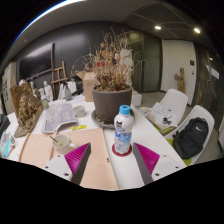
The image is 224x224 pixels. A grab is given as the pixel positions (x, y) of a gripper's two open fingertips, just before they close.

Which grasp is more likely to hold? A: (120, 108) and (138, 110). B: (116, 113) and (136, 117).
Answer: B

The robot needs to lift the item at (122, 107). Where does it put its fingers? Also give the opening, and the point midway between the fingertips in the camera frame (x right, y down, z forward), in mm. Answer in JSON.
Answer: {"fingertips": [[114, 113], [135, 119]], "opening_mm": 69, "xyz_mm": [36, 14, 262]}

